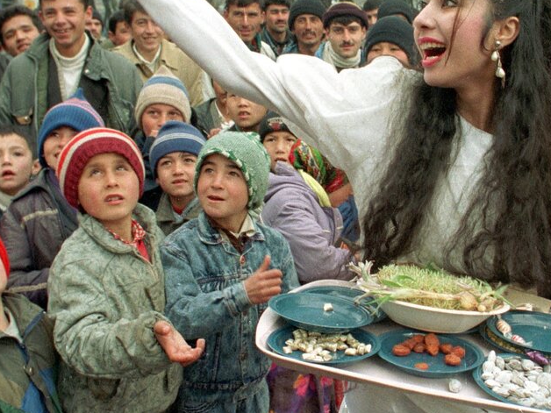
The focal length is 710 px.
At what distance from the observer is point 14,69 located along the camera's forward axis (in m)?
4.47

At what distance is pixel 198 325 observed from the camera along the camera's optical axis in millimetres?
2433

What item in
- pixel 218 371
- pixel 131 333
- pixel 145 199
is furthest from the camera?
pixel 145 199

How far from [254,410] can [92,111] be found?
1.67 metres

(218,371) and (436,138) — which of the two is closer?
(436,138)

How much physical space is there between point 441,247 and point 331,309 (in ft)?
1.06

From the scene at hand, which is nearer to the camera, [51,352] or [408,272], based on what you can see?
[408,272]

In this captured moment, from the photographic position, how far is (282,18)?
765 cm

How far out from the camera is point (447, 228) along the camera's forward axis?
1761 millimetres

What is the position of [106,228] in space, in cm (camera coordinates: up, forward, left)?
(-8, 264, 61)

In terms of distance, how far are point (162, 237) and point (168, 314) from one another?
47 centimetres

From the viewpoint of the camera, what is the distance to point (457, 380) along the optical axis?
1.48 meters

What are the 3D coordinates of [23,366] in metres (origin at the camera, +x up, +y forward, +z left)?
(-0.51, 2.42, 0.81)

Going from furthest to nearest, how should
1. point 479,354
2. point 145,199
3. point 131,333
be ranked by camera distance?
point 145,199
point 131,333
point 479,354

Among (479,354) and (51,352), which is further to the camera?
(51,352)

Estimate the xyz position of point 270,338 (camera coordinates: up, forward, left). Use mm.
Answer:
(-301, 1645, 8)

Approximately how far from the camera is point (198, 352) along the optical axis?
2147mm

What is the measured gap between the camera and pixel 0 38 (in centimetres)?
701

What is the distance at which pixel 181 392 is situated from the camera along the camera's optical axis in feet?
9.13

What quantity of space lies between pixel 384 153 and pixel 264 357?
1.23 m

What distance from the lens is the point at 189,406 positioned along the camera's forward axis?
2.76 metres

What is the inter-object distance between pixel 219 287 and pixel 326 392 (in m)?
0.91

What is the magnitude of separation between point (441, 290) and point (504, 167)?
344 mm
